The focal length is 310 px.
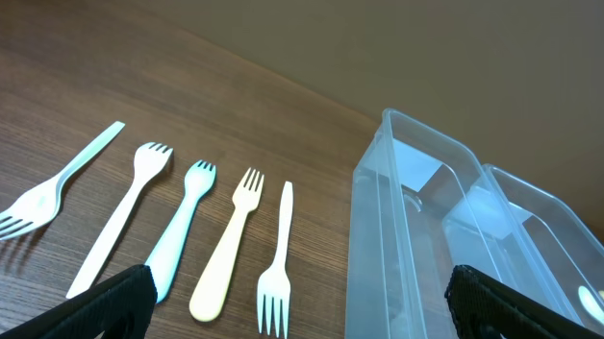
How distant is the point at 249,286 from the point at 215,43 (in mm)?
469

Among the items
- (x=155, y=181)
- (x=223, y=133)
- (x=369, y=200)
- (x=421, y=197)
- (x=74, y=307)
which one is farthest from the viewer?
(x=421, y=197)

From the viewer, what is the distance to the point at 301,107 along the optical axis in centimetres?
52.0

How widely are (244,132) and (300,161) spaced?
80 mm

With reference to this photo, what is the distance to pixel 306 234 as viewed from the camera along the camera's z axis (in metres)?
0.310

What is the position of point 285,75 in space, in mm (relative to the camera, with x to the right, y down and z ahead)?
(-31, -176, 583)

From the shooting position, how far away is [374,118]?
1.993ft

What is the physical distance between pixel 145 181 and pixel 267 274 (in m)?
0.132

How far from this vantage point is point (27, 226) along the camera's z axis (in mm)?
207

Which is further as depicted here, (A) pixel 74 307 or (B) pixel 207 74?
(B) pixel 207 74

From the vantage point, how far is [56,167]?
0.251 meters

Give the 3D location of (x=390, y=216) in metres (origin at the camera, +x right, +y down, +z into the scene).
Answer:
(0.070, 0.037, 0.246)

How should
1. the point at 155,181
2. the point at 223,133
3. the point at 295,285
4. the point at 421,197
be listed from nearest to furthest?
the point at 295,285 < the point at 155,181 < the point at 223,133 < the point at 421,197

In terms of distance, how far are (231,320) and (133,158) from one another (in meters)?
0.174

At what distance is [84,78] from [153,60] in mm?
106

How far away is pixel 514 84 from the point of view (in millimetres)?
532

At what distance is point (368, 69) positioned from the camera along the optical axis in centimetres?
55.4

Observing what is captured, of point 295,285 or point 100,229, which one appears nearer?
point 100,229

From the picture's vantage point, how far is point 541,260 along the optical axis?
259 millimetres

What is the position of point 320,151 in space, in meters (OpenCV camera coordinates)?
(0.026, -0.026, 0.440)

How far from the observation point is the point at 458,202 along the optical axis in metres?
0.402

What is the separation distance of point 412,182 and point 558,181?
41.6 centimetres

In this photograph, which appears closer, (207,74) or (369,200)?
(369,200)
